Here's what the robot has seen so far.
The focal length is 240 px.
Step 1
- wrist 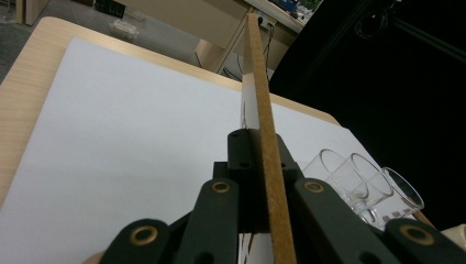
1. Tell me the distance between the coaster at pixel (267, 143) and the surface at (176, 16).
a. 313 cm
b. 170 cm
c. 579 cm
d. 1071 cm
b.
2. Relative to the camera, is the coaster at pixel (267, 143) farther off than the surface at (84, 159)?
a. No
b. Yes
a.
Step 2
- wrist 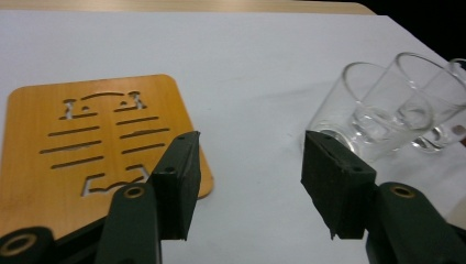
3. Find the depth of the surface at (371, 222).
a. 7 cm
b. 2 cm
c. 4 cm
a.
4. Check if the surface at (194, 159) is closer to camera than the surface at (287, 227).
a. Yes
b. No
a.
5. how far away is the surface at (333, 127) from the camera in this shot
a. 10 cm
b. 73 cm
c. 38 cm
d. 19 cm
d.
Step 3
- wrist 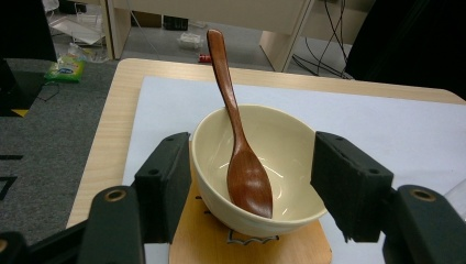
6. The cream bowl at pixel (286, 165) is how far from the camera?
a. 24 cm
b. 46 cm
a.
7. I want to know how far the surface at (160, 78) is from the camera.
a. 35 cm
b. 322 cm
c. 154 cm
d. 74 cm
a.
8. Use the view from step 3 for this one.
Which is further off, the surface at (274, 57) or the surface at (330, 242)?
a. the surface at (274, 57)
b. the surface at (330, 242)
a.
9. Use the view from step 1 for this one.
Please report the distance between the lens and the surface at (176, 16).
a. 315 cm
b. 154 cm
b.
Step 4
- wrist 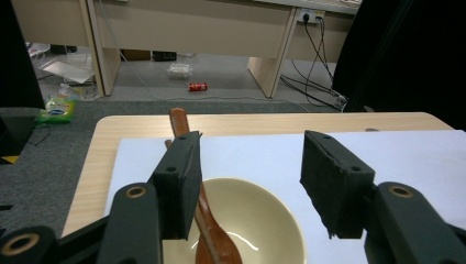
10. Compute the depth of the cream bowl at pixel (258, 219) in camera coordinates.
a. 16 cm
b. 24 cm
b.
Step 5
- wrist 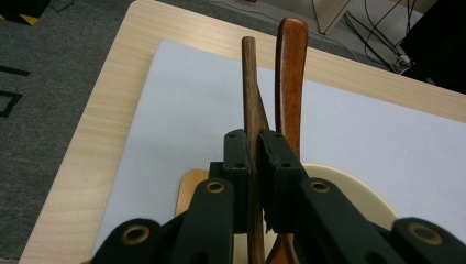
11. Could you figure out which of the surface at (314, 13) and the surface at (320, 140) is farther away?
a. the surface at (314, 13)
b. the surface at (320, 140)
a.
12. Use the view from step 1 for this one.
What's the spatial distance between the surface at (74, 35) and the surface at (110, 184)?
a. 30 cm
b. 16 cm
a.
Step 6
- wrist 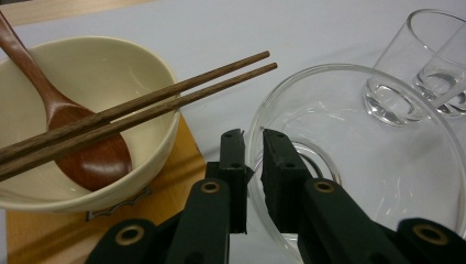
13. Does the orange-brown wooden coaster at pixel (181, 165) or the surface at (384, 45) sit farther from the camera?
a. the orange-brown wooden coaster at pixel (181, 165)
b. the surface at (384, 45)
b.
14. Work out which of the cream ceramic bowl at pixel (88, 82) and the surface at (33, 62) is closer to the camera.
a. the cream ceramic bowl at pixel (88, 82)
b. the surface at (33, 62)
b.
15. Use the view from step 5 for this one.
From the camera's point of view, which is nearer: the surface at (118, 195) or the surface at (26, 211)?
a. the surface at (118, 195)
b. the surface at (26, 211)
a.
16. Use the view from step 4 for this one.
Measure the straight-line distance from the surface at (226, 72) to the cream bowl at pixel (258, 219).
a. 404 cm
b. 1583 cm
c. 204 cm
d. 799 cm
c.
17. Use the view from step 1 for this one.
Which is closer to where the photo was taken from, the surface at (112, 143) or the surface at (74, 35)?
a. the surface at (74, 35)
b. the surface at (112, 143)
b.
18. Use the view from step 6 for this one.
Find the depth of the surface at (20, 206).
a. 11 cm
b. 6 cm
a.
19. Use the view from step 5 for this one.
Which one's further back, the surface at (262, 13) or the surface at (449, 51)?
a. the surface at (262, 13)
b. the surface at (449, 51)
a.
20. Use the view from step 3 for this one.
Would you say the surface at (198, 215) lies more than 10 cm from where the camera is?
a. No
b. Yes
b.
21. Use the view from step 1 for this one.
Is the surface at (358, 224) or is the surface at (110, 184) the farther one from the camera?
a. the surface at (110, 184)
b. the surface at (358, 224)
a.
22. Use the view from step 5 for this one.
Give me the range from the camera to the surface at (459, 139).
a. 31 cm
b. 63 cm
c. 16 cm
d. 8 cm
a.
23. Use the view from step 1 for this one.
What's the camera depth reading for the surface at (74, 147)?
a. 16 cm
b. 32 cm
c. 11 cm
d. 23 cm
d.
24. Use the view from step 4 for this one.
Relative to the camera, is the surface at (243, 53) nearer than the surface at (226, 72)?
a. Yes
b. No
a.
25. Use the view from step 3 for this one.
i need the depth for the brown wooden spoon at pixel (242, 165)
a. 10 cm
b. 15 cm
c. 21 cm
c.
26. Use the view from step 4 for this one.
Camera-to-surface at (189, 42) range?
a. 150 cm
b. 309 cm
a.
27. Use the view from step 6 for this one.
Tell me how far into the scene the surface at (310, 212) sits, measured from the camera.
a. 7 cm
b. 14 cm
a.
